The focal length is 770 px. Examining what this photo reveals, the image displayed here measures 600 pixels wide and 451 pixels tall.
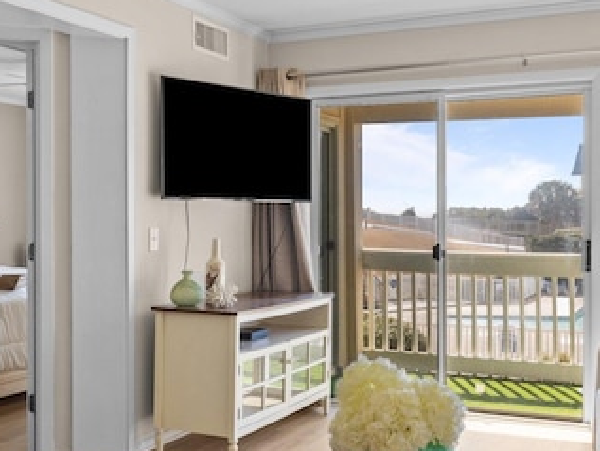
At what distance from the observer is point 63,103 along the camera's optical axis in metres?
3.92

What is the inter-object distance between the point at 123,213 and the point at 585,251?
258 centimetres

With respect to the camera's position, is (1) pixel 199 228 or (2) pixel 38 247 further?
(1) pixel 199 228

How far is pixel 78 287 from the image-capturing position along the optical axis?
12.9 ft

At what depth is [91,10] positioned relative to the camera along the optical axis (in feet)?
12.3

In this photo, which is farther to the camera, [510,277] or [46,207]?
[510,277]

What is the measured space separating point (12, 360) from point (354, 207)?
8.12ft

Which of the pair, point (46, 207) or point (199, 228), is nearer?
point (46, 207)

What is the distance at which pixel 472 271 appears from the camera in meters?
4.87

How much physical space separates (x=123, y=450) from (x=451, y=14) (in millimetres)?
3100

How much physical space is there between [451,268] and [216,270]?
157cm

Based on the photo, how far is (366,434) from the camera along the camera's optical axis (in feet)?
6.24

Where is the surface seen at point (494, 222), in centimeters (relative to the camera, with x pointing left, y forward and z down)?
(-121, 473, -2)

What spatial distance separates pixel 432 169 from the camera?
488cm

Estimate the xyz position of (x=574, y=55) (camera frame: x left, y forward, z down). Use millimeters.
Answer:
(-1590, 4381, -981)

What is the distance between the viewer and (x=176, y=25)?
14.4ft

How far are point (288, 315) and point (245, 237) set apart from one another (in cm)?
60

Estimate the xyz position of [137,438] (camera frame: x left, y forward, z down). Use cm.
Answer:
(84, 407, 110)

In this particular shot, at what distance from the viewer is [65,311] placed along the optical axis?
3937 mm

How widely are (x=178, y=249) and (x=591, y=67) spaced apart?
2.59 metres

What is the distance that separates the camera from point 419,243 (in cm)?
494
